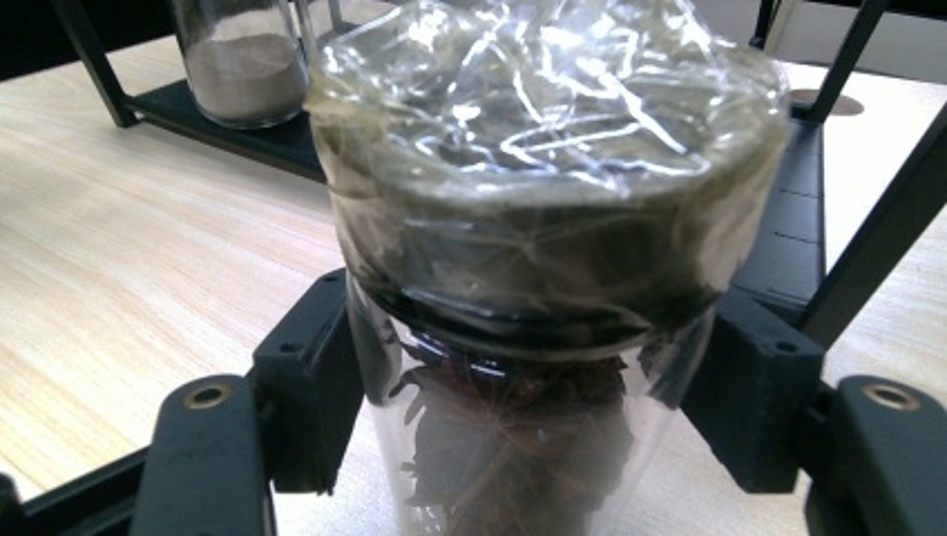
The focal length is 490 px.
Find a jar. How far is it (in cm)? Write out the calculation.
Pixel: (244, 61)
Edge pixels: (187, 70), (298, 47)
Size in the image = sqrt((298 - 187)^2 + (70 - 47)^2) = 113 px
True size ≈ 5.9 cm
Depth = focal length * true size / size in the image = 490 * 5.9 / 113 = 25.6 cm
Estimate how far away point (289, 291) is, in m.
0.196
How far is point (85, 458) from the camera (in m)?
0.141
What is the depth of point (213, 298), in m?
0.192
